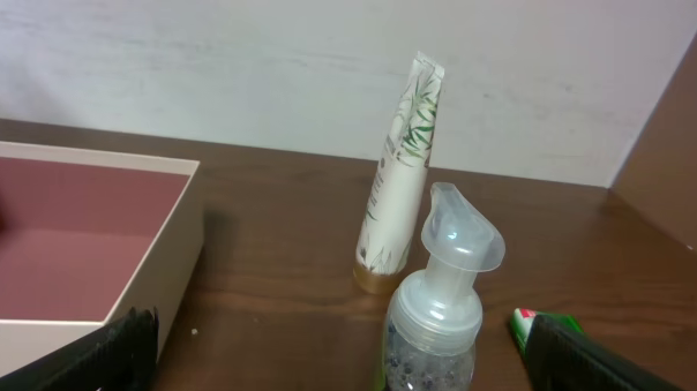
Q: How far should you strafe to line up with the bottle near (434, 310) (meters)?
A: 0.041 to the right
Q: From the fingertips, how far forward (along the gripper axis) is the bottle near (434, 310) (meters)? Number only.
A: 0.060
